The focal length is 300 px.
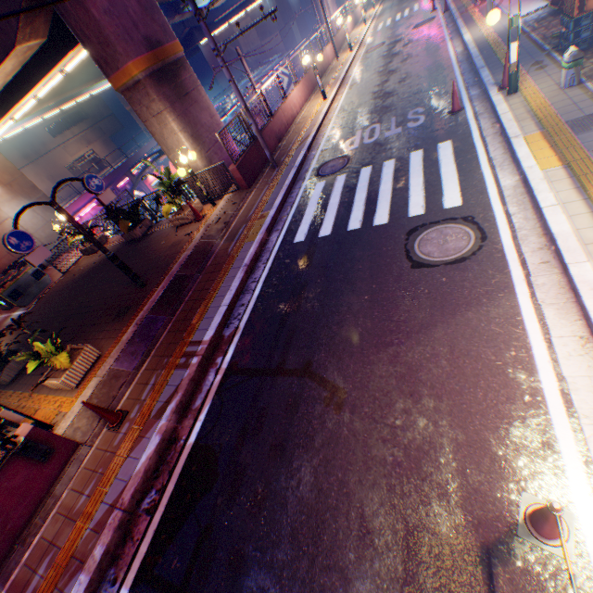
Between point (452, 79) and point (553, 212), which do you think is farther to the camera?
point (452, 79)

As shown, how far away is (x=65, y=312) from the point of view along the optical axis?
36.8 feet

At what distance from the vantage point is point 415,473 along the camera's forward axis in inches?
137

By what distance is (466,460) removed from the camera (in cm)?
335

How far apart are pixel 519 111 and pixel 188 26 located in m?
42.5

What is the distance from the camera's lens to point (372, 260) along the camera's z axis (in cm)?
625

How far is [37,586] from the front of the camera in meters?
4.36

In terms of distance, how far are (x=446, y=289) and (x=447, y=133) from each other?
5.99 metres

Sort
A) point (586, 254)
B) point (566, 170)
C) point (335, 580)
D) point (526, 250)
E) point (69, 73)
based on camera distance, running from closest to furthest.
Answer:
point (335, 580)
point (586, 254)
point (526, 250)
point (566, 170)
point (69, 73)

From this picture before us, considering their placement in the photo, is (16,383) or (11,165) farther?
(11,165)

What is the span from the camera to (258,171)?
12.5m

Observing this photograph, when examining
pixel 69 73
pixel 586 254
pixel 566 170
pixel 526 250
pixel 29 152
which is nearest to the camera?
pixel 586 254

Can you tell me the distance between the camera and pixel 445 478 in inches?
131

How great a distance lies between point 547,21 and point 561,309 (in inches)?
497

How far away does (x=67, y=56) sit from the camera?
429 inches

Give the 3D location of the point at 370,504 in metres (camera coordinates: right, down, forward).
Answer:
(0.86, 2.43, 3.46)

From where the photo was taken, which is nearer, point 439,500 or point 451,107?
point 439,500

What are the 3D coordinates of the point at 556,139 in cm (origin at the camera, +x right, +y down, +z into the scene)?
(523, -316, 596)

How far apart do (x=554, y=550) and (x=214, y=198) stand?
1281 centimetres

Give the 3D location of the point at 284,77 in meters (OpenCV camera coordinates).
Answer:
(-1.73, -32.66, 44.19)

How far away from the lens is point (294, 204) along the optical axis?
32.0 ft

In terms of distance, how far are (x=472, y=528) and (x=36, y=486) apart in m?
6.93

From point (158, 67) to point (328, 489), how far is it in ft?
44.9
